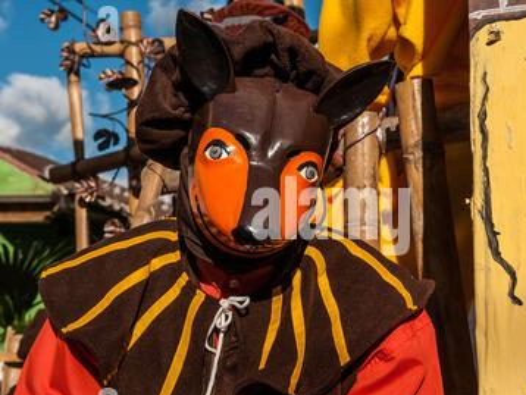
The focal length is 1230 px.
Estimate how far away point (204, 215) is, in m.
1.674
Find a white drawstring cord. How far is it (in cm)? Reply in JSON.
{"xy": [216, 350], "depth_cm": 171.1}
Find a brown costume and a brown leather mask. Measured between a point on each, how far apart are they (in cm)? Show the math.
Brown costume: at (162, 272), depth ≈ 176.4 cm
Brown leather mask: at (259, 137), depth ≈ 167.2 cm
Offset in the image plane ≈ 23.6 cm
Depth offset = 176.4 − 167.2 = 9.2 cm
Straight-line distance = √(offset in the image plane² + depth offset²) = √(23.6² + 9.2²) = 25.3 cm
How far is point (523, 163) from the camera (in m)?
1.643
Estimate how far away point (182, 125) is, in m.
1.782
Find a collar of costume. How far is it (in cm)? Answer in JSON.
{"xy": [178, 317], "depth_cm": 172.7}
